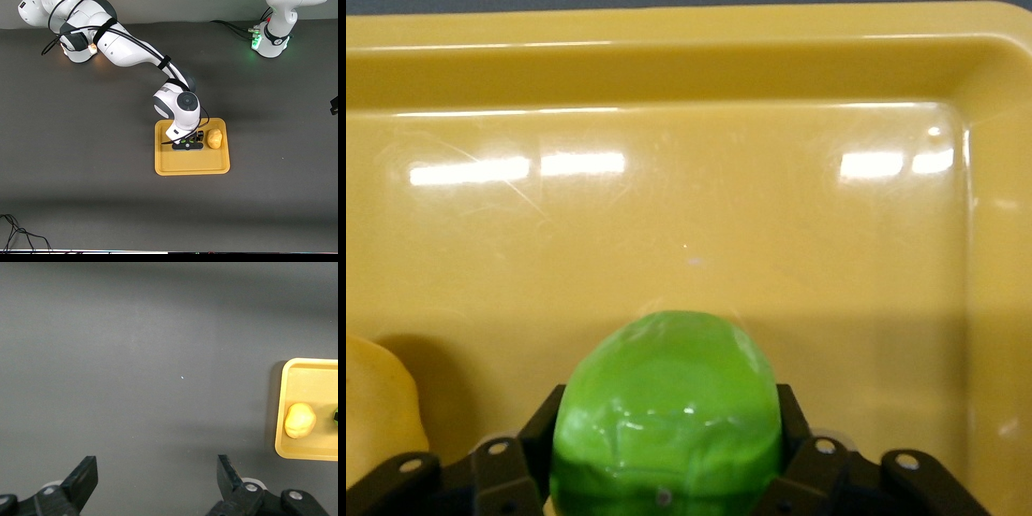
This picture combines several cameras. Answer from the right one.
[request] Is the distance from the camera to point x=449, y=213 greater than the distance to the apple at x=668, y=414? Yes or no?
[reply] Yes.
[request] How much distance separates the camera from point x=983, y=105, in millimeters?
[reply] 164 millimeters.
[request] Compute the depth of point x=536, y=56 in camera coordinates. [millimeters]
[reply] 150 millimeters.
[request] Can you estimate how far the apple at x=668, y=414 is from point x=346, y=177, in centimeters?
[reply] 17.3 centimeters.
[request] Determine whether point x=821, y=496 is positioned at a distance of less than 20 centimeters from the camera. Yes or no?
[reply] Yes.
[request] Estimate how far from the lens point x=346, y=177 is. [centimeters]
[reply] 17.5 centimeters.
